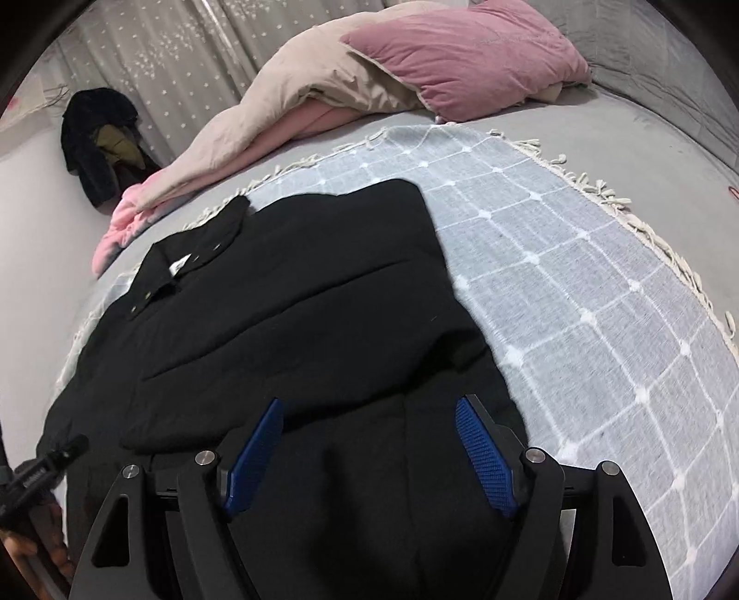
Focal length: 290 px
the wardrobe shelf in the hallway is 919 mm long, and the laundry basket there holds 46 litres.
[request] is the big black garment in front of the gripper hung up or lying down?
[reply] it's lying down, partly folded over itself.
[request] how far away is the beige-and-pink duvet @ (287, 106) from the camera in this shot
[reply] 47.7 cm.
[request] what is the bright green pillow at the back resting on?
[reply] the pillow is actually pink, not green, and it's resting on a bunched-up duvet.
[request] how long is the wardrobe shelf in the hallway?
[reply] the wardrobe shelf is 919 mm long.
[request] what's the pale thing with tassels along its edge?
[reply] it's a blanket or throw spread over the bed.
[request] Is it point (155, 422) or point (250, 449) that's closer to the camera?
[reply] Point (250, 449).
